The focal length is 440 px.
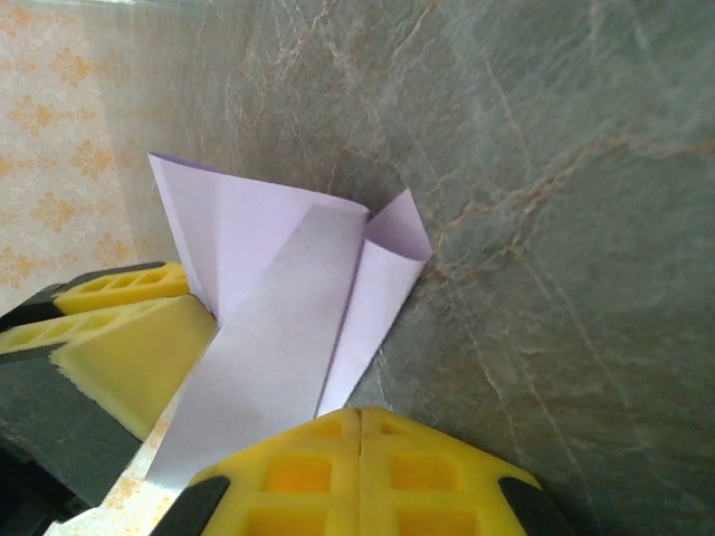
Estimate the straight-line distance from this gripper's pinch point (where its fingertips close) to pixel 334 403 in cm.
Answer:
1.6

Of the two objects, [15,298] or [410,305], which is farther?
[15,298]

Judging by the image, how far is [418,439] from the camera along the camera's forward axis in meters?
0.07

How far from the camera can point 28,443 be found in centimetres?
12.5

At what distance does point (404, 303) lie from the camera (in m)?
0.08

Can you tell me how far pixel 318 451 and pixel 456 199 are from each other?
46mm

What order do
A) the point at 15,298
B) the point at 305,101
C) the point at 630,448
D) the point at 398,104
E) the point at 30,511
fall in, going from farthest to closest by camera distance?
the point at 15,298 → the point at 30,511 → the point at 305,101 → the point at 398,104 → the point at 630,448

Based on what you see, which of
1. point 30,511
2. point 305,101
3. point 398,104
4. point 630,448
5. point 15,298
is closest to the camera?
point 630,448

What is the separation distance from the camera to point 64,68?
645 mm

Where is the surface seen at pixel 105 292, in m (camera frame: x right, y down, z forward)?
(-0.091, 0.010, 0.154)

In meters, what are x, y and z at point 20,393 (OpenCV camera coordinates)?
(-0.094, 0.035, 0.119)

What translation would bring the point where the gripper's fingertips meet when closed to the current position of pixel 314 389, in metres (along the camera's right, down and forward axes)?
(-0.012, -0.005, 0.013)

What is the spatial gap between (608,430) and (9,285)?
0.75 metres

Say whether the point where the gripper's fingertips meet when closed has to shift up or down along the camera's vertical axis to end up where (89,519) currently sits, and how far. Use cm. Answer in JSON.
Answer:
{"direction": "down", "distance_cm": 33.6}

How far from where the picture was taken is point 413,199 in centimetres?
7.4

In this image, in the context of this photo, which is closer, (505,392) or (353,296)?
(505,392)

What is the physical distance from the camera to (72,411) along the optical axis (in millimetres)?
121

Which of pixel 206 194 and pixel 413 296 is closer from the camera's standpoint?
pixel 413 296

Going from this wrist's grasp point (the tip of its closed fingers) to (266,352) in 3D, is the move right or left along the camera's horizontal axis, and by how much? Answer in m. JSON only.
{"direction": "left", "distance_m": 0.023}

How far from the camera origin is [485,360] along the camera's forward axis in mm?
67

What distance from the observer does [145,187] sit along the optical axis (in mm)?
387

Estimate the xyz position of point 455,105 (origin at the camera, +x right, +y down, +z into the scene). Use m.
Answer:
(0.013, -0.023, 0.062)

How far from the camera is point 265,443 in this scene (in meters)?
0.07

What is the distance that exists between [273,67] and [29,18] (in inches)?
29.77

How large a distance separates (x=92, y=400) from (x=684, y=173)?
13.9cm

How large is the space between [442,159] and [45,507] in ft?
0.56

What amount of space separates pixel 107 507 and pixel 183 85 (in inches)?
27.26
